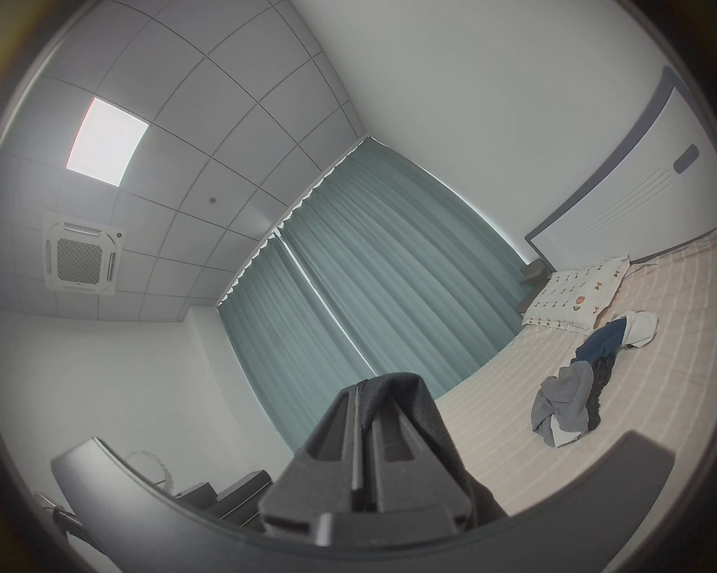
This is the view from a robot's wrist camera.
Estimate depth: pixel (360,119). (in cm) 180 cm
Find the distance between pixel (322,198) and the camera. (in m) 2.18 m
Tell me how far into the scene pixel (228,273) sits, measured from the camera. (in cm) 246 cm
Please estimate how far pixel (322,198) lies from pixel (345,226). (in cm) 52 cm
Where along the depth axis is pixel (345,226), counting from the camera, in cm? 203 cm
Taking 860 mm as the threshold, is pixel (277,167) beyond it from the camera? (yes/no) yes
